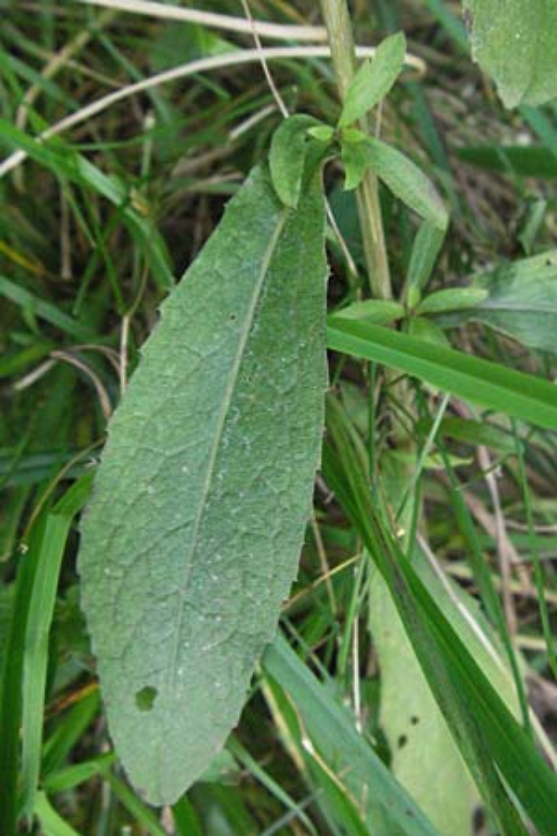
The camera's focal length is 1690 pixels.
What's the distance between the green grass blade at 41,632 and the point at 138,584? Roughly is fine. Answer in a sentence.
A string stretched from the green grass blade at 41,632 to the point at 138,584 would measure 2 centimeters.
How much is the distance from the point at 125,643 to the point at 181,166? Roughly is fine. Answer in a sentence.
A string stretched from the point at 125,643 to the point at 181,166 would measure 13 centimeters.
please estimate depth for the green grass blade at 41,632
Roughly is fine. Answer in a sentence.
Along the camera's viewing axis, the green grass blade at 41,632 is 29 centimeters out.
